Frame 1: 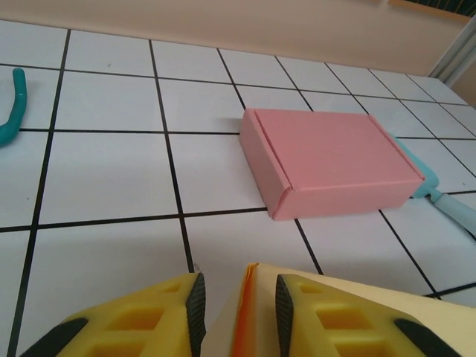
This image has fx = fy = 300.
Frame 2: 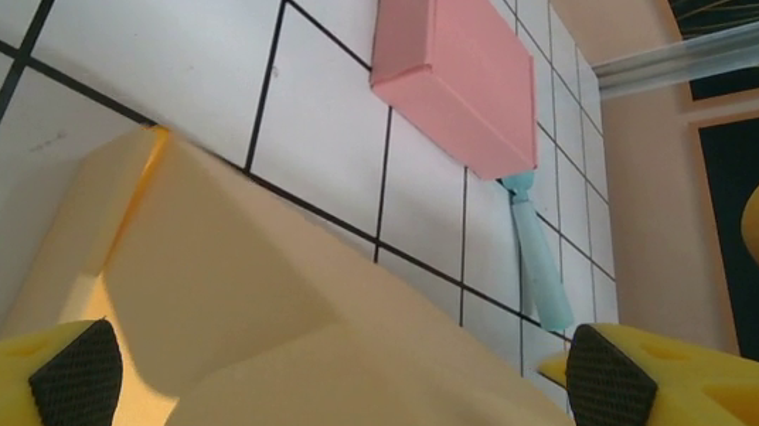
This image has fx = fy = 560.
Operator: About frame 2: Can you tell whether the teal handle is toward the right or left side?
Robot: right
